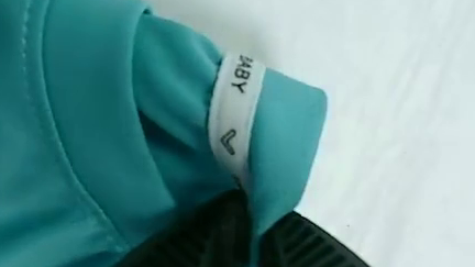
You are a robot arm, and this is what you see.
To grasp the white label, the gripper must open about 1.1 centimetres.
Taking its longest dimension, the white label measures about 2.9 centimetres.
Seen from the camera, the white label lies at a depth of 12.4 centimetres.
